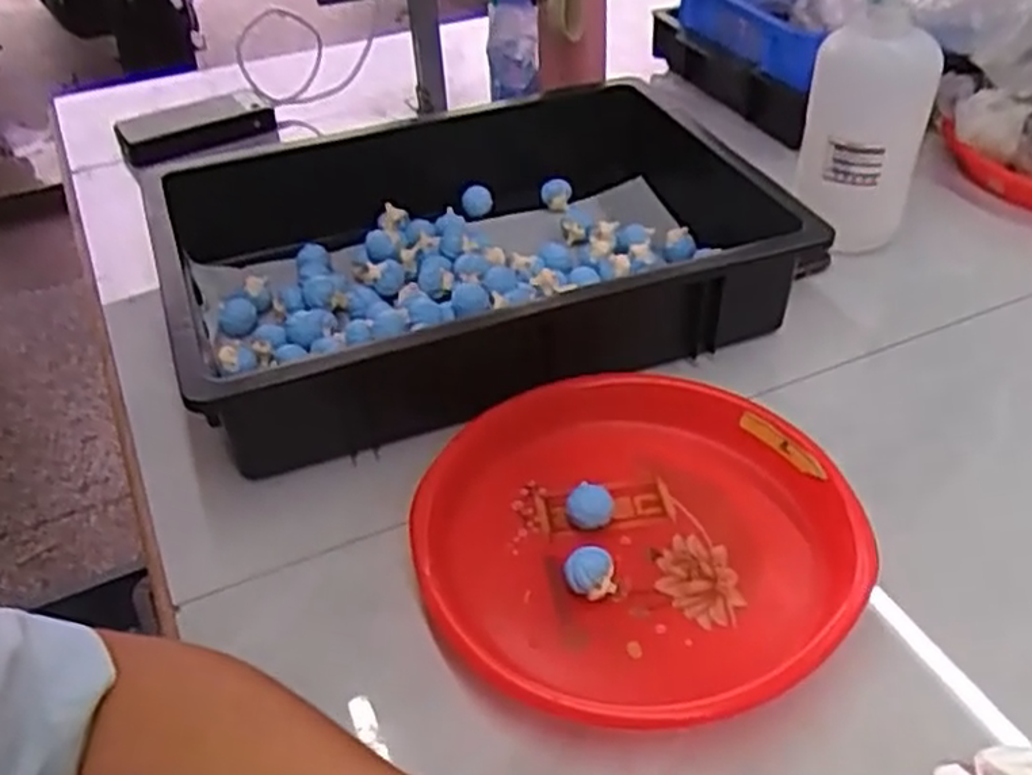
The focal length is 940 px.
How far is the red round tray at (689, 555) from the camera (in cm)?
55.5
